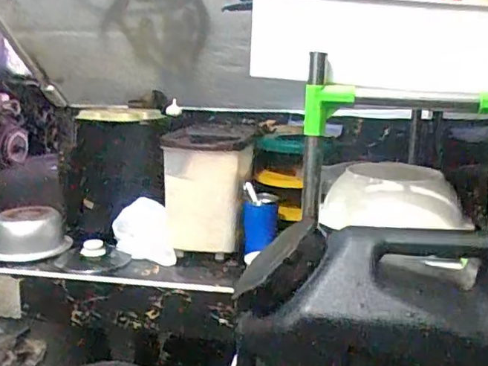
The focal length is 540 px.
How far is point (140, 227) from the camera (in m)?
1.383
